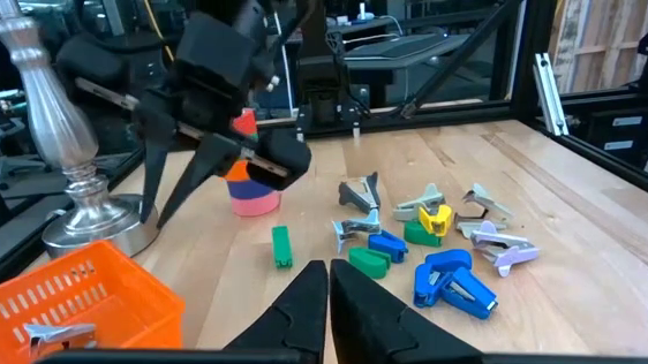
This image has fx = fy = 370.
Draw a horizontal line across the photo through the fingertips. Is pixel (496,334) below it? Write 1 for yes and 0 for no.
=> 1
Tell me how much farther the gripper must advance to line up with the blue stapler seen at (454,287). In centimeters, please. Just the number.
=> 15.9
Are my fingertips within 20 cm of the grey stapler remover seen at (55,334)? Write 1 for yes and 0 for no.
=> 0
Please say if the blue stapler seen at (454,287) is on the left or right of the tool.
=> right
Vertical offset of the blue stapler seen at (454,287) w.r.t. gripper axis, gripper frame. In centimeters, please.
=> down: 10.1
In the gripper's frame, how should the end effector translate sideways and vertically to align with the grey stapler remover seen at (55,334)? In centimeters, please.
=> left: 19.2; down: 13.1
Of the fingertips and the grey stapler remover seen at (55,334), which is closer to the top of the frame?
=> the fingertips
